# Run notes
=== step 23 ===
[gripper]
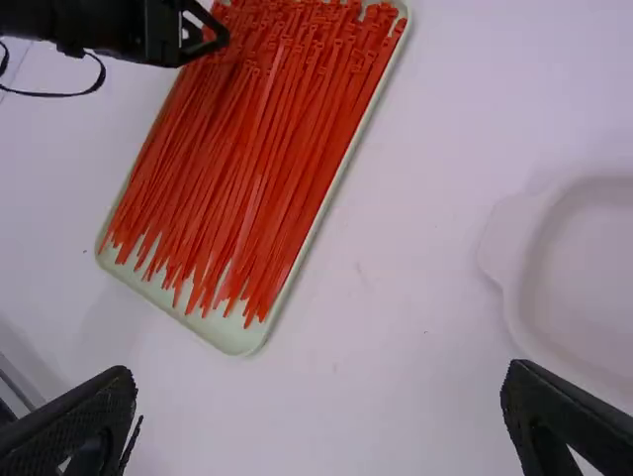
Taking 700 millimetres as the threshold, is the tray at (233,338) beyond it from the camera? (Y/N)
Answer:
N
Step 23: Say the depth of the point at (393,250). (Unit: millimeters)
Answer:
322 millimetres
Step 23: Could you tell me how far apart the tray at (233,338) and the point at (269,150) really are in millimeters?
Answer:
185 millimetres
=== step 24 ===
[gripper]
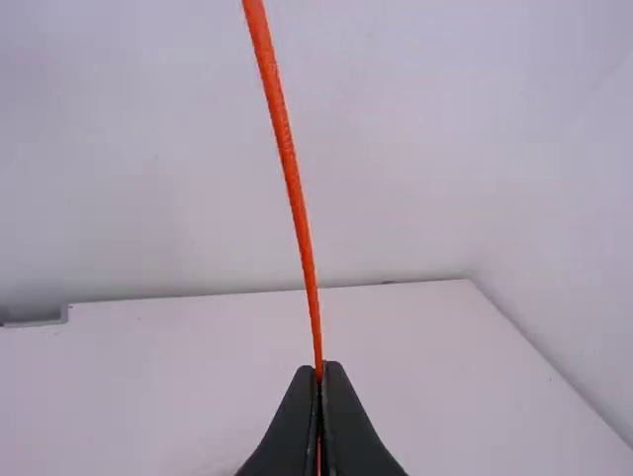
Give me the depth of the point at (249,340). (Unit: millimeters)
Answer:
528 millimetres
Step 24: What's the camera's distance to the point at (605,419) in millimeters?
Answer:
658 millimetres
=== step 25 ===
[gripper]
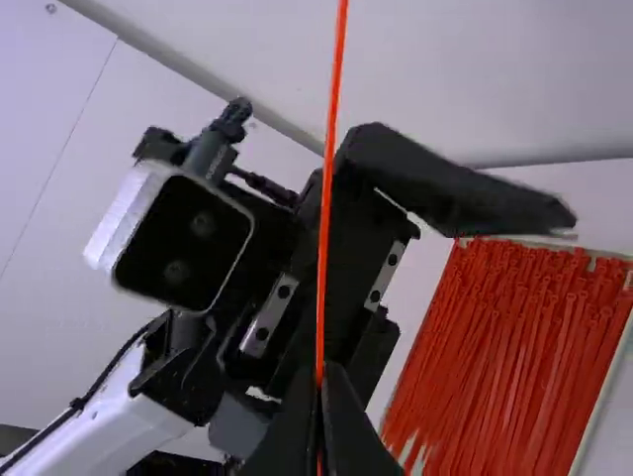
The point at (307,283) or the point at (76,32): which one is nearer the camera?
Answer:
the point at (307,283)
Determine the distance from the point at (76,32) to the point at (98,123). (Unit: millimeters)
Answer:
167 millimetres
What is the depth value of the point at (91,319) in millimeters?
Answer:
777 millimetres
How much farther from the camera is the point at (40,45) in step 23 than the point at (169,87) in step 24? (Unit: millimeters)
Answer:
248 millimetres
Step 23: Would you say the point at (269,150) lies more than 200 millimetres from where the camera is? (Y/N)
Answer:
Y
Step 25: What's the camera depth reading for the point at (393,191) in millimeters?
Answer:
165 millimetres
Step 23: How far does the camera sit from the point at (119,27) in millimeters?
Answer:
304 millimetres
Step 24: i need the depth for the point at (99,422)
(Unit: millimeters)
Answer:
381 millimetres
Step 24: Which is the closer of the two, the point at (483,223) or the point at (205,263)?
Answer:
the point at (205,263)
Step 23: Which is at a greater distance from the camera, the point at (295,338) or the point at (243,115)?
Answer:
the point at (243,115)
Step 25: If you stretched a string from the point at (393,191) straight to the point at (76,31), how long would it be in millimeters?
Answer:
828 millimetres
